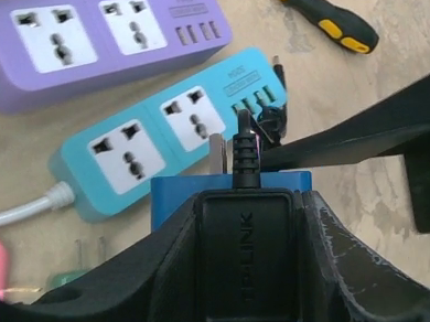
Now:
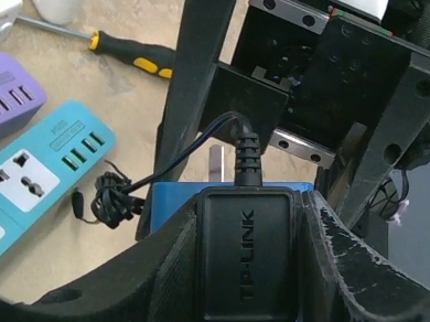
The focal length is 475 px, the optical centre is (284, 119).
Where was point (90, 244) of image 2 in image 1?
hidden
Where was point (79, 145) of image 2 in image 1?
[251, 96]
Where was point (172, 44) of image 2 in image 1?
[361, 13]
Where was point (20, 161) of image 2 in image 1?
[193, 97]
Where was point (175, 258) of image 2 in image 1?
on the gripper
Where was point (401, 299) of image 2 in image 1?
on the gripper
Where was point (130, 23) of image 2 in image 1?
out of view
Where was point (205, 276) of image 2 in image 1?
on the gripper
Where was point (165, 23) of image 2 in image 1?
out of view
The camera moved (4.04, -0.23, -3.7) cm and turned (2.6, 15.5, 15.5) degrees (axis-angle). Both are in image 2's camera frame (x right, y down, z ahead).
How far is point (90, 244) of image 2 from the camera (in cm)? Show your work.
In image 1: hidden, so can't triangulate
Depth by eye ≈ 35.0 cm
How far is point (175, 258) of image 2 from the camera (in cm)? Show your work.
In image 1: it moves with the camera, so can't triangulate
Depth by eye ≈ 9.5 cm
